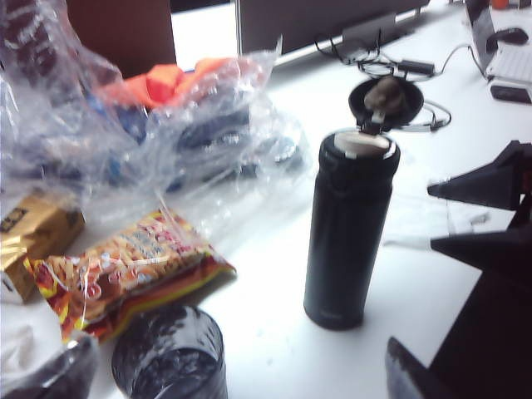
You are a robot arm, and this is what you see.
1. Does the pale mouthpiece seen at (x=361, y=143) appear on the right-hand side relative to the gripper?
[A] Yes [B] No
A
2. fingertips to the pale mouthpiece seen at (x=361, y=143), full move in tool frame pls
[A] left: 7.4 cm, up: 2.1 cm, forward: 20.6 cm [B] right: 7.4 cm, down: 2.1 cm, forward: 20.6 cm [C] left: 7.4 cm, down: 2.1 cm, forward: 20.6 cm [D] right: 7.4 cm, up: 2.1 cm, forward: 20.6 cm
B
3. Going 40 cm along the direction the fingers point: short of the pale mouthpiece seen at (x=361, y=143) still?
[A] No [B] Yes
A
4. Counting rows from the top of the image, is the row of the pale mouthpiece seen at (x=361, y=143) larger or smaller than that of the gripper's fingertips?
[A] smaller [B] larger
A
